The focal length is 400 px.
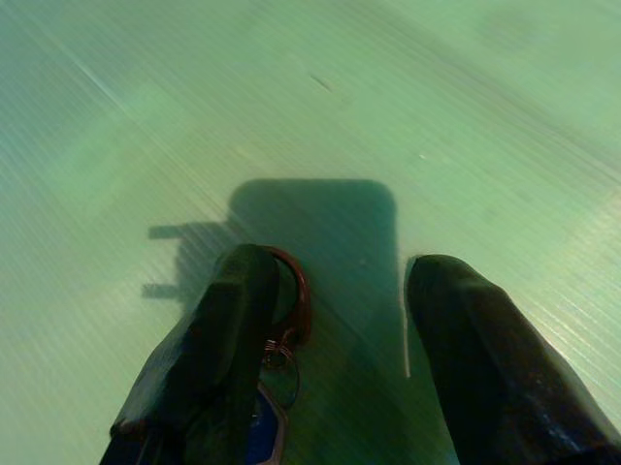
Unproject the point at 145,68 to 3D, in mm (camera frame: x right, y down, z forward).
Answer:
(-66, -66, 146)

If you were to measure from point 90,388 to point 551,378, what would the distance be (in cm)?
12.5

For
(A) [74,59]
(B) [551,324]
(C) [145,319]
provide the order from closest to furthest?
(B) [551,324], (C) [145,319], (A) [74,59]

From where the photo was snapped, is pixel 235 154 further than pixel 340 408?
Yes

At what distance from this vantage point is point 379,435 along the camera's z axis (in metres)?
0.10

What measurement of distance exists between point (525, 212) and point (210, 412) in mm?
96

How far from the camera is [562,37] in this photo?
4.58 inches

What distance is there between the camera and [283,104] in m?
0.13

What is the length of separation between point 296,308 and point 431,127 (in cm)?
6.9

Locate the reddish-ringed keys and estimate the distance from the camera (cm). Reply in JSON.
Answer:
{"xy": [281, 334], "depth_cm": 10.7}

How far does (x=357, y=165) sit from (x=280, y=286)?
0.145 ft

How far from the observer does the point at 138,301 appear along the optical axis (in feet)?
0.40

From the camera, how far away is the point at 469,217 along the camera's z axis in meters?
0.11

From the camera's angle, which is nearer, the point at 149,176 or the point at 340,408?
the point at 340,408

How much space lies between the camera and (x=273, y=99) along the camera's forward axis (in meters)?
0.13

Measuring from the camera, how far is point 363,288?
0.11m

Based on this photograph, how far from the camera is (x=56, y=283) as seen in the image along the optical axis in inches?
5.12

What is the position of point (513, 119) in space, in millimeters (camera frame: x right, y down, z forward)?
(59, -36, 114)
